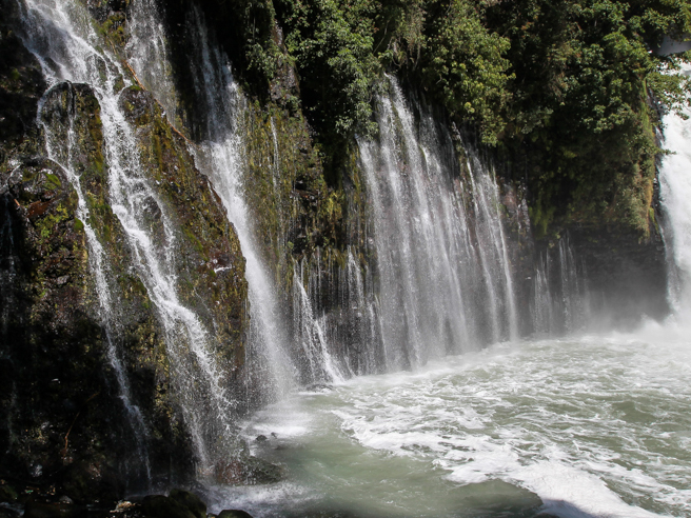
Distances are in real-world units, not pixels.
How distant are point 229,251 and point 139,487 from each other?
10.1 ft

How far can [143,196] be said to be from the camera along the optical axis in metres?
8.31

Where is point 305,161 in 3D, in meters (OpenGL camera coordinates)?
(-0.68, 1.73, -12.01)

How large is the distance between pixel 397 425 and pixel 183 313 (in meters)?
3.56

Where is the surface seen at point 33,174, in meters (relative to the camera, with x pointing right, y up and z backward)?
(-3.24, 0.89, -7.38)

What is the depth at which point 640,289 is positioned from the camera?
1946cm

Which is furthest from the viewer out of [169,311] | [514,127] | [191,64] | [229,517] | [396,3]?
[514,127]

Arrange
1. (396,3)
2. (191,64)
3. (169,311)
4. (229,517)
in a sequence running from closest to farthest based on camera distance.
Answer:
(229,517) < (169,311) < (191,64) < (396,3)

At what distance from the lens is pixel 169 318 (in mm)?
7857

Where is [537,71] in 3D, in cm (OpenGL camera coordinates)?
(467, 457, -1582)

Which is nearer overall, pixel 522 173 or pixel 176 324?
pixel 176 324

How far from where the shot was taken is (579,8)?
620 inches

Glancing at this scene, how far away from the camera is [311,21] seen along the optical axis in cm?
1228

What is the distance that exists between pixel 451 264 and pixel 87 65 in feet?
27.7

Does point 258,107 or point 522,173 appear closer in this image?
point 258,107

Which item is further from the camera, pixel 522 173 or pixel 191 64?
pixel 522 173

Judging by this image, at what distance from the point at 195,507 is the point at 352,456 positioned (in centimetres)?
272

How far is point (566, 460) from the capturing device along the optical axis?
8421mm

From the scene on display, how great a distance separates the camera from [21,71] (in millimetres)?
8087

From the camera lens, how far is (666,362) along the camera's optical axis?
559 inches

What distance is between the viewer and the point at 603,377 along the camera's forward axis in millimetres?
12839

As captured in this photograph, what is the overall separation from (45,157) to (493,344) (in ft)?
37.7

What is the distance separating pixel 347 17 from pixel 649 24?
8.76m
